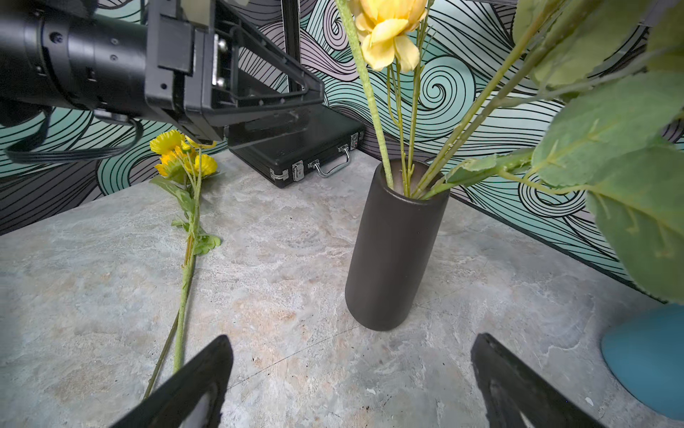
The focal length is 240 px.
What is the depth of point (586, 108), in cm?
10.4
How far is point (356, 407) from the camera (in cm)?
27.9
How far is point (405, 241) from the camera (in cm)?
23.9
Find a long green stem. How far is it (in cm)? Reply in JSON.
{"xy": [345, 14], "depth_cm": 17.6}
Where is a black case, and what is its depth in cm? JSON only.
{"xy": [305, 141], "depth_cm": 58.4}
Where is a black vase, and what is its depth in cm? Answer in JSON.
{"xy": [400, 222], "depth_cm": 22.7}
